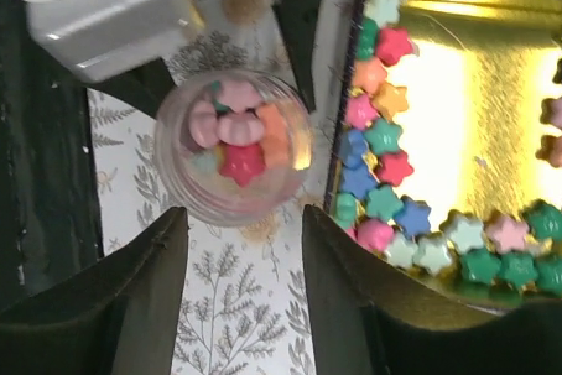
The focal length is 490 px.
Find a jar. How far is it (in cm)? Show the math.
Pixel: (233, 131)
Endpoints: (155, 147), (311, 147)
Apparent size = 311 - 155 = 156 px
True size ≈ 6.6 cm
Distance = focal length * true size / apparent size = 490 * 6.6 / 156 = 20.7 cm
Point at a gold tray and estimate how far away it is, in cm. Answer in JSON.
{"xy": [480, 78], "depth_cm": 29.9}
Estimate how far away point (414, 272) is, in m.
0.309
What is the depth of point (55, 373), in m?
0.051
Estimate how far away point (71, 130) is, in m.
0.354
